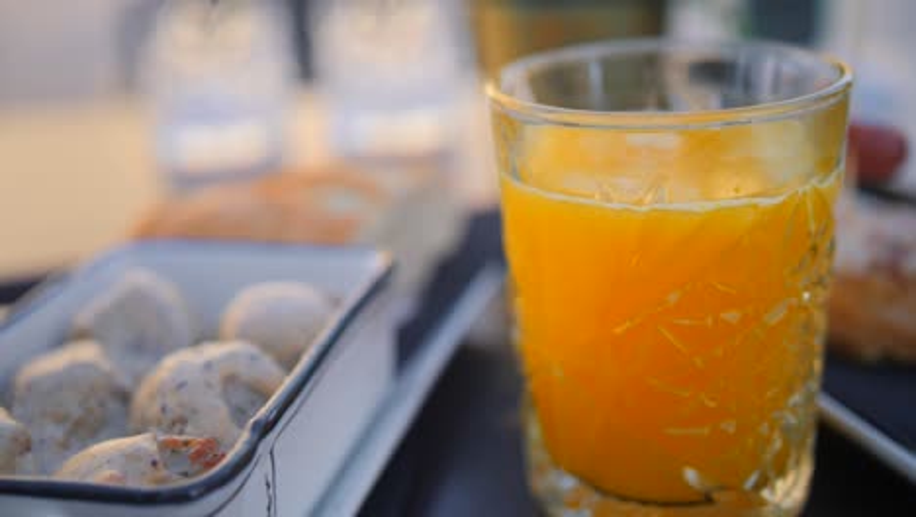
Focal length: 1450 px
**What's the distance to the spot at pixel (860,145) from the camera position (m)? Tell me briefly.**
The camera is 0.504 meters from the spot at pixel (860,145).

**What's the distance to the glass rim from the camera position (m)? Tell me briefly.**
The camera is 0.321 meters from the glass rim.

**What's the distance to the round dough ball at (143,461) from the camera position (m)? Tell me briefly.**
The camera is 0.315 meters from the round dough ball at (143,461).

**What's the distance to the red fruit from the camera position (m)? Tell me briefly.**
The camera is 0.502 meters from the red fruit.

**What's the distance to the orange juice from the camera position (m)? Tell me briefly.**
The camera is 0.337 meters from the orange juice.

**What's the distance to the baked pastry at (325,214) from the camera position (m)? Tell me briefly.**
The camera is 0.521 meters from the baked pastry at (325,214).

